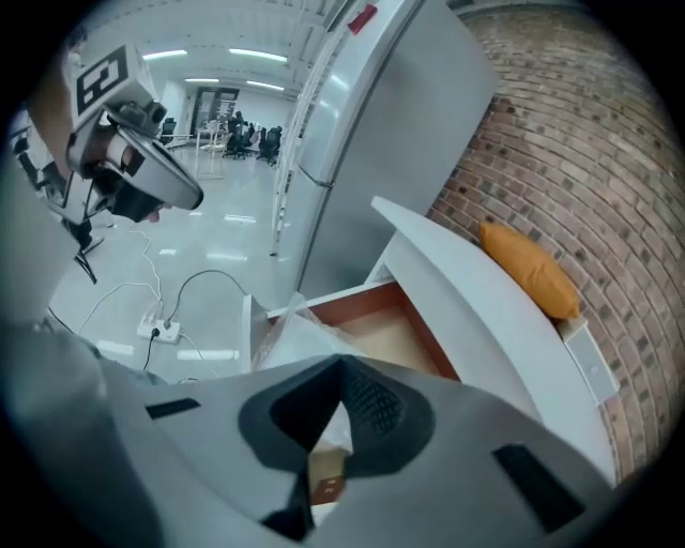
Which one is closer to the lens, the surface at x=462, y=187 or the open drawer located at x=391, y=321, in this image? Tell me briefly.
The open drawer located at x=391, y=321.
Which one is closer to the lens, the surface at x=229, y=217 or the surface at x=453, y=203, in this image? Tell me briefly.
The surface at x=453, y=203.
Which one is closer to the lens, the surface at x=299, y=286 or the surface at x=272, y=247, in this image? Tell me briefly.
The surface at x=299, y=286.
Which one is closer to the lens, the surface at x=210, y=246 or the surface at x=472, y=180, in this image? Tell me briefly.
The surface at x=472, y=180.
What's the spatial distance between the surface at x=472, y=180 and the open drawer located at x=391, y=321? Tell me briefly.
Somewhere around 72.8 cm.
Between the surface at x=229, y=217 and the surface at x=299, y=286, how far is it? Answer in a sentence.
I'd say 138.3 cm.
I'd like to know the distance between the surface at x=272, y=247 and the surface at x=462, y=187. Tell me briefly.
Straight line: 126.7 cm.
